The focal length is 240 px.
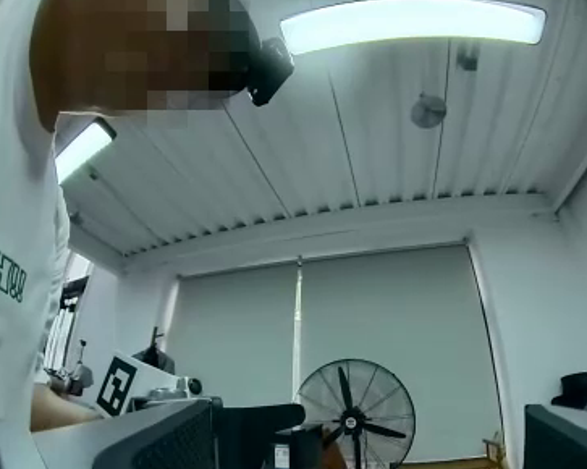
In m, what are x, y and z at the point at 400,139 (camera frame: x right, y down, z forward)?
(0.745, -0.730, 1.690)

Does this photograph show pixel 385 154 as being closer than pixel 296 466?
No

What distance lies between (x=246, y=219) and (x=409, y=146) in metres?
1.721

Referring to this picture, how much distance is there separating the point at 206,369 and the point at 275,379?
0.824 metres

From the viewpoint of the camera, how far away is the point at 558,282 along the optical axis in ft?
4.154

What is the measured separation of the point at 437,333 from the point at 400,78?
74.86 inches

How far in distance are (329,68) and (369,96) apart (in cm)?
30.4

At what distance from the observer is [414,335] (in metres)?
1.716

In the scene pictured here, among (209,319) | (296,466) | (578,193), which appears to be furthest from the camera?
(209,319)

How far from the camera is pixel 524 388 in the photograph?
979 mm

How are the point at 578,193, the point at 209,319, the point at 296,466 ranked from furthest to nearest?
the point at 209,319 > the point at 578,193 > the point at 296,466

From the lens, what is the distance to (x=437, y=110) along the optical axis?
1082 mm

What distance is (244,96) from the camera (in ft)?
5.252

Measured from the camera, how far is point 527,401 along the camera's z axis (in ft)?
3.009

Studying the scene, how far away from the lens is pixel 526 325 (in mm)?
1220

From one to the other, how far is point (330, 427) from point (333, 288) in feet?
4.228

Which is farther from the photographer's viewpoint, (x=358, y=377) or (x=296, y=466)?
(x=358, y=377)

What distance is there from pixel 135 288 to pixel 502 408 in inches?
170.04

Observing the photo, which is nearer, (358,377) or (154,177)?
(358,377)

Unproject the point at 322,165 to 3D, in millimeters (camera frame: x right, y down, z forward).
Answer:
(221, -561, 2008)

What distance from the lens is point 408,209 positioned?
211.5 centimetres

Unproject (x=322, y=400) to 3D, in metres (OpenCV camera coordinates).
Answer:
(0.134, 0.992, 1.255)

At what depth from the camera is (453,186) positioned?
1923 millimetres
